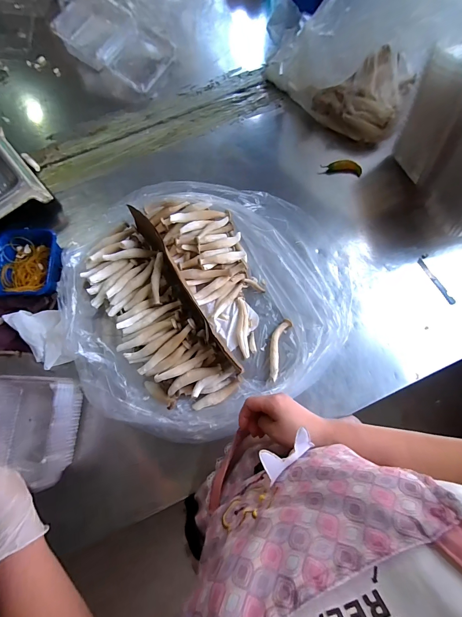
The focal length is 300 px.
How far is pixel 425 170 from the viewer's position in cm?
62.8

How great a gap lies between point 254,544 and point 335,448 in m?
0.14

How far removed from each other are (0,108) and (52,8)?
31.4cm

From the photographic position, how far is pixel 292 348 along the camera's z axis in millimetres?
604

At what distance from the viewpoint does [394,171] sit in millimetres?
700

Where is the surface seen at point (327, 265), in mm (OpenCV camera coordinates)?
(207, -93, 654)

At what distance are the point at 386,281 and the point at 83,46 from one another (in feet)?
3.00

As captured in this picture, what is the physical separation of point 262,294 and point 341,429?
319 millimetres

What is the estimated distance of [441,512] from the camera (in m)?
0.21

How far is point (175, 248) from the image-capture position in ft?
2.06

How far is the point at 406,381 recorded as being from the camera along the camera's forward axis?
582 millimetres

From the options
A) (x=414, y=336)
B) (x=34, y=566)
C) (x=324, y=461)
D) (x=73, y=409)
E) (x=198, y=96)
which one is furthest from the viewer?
(x=198, y=96)

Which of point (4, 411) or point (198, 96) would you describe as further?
point (198, 96)

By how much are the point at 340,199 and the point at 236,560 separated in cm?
84.9

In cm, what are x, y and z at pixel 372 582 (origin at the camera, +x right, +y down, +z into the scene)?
(9.0, 17.4, 19.3)

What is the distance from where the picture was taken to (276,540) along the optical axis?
231 millimetres

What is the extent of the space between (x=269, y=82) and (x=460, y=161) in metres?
0.49

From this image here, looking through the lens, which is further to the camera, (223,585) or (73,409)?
(73,409)

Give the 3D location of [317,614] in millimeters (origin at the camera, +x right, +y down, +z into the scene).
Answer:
(53, 188, 188)

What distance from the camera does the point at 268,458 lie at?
0.30 metres

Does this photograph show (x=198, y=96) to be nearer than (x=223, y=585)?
No

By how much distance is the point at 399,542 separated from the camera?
0.20 metres

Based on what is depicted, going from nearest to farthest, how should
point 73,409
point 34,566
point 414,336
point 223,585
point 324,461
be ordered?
point 223,585
point 324,461
point 34,566
point 73,409
point 414,336
